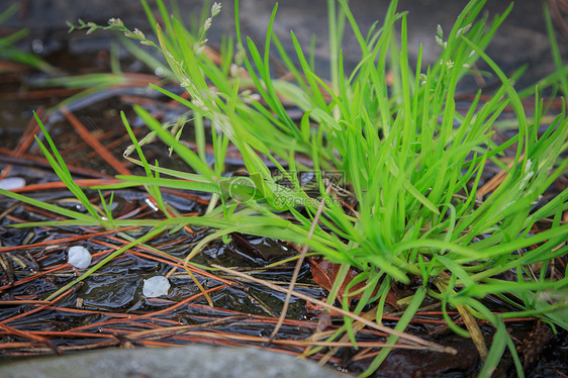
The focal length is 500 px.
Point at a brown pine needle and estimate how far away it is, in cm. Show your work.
Position in the image: (349, 314)
Edges: (213, 264), (456, 353)
Span in pixels = sqrt((456 - 213)^2 + (353 - 264)^2) = 259 px
Actual span ≈ 10.0 cm
Distance = focal length * actual span / span in pixels = 500 * 10.0 / 259 = 19.3 cm
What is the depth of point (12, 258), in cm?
24.2
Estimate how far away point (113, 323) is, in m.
0.210
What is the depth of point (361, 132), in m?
0.217
